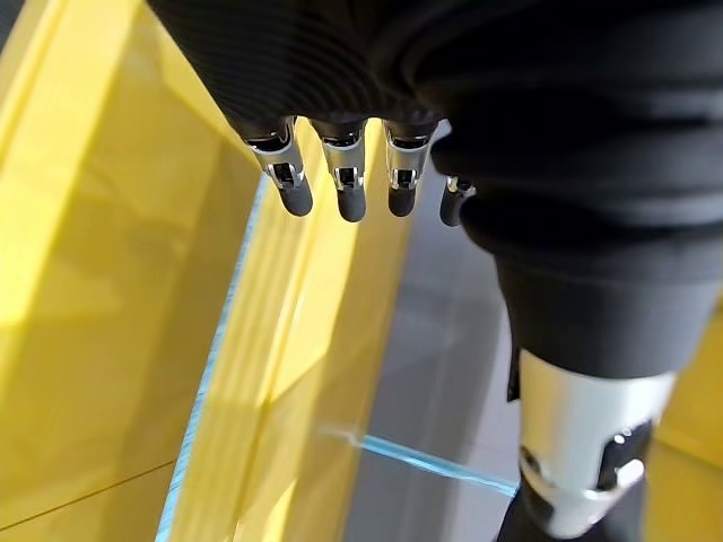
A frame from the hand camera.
Question: Where along the depth axis is pixel (93, 217), counting from the camera?
Answer: 0.35 meters

Question: How far into the scene is pixel (155, 51), counting from the camera?
Answer: 0.37 meters

Question: What's the distance from my viewpoint to pixel (697, 67)?
Answer: 0.04 meters

Question: What is the direct line distance between pixel (498, 183) and pixel (582, 407)?
Answer: 0.04 meters

Question: I need to know: is pixel (131, 141) over 0.2 meters from the camera?
Answer: yes

Question: Which one is less deep in the scene, pixel (342, 188) or pixel (582, 407)?
Answer: pixel (582, 407)

